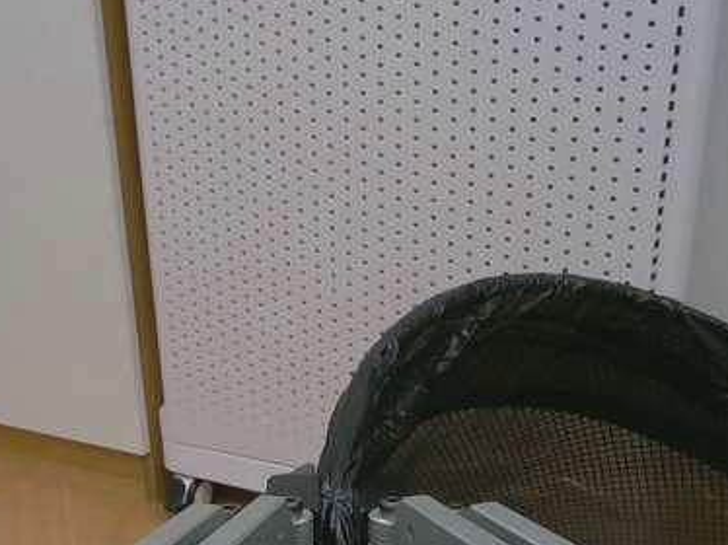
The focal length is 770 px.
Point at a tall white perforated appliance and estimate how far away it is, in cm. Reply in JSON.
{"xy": [421, 57], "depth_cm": 66.8}
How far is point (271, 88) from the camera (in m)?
0.74
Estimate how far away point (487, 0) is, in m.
0.63
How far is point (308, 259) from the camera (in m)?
0.78
